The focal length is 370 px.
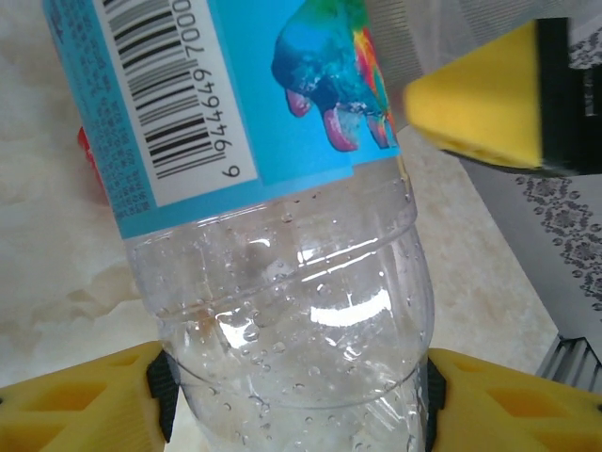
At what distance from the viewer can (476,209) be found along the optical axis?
58.7cm

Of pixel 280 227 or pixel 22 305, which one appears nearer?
pixel 280 227

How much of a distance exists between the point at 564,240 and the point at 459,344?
1.141ft

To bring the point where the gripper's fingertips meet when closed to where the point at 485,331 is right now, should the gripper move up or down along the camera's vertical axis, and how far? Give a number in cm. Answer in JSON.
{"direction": "down", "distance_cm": 9.3}

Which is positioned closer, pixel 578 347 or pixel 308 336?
pixel 308 336

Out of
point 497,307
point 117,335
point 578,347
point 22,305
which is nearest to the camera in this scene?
point 22,305

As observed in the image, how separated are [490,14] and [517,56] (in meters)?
0.14

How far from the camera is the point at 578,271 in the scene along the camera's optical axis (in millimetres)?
604

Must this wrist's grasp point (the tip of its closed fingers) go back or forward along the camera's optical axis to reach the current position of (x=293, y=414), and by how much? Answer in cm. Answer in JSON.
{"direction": "back", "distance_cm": 1.8}

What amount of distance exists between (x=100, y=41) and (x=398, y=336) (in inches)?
3.15

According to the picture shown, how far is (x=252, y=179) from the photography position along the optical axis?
0.198 ft

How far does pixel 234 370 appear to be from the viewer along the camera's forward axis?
74 millimetres

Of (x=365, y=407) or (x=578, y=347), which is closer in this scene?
(x=365, y=407)

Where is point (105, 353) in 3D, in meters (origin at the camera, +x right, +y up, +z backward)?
(-0.110, -0.072, -0.214)

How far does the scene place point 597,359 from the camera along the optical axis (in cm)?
61.1

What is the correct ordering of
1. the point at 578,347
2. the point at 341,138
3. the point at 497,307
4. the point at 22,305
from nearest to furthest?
1. the point at 341,138
2. the point at 22,305
3. the point at 497,307
4. the point at 578,347

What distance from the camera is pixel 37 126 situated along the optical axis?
0.25 m

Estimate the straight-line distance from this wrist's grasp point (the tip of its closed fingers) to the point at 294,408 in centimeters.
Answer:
1.8

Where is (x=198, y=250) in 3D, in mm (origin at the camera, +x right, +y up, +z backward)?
(-18, -4, -68)

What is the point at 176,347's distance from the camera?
0.08 meters

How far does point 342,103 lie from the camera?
0.06 meters

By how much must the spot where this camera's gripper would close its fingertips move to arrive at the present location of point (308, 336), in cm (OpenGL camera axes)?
(0.2, 1.3, 2.1)

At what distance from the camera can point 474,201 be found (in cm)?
59.8

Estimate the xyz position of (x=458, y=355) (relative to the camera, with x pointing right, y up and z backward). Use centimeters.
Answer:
(3.8, -3.0, -8.6)

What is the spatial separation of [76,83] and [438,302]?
16.77 inches

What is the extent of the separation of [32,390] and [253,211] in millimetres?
52

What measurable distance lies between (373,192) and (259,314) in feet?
0.10
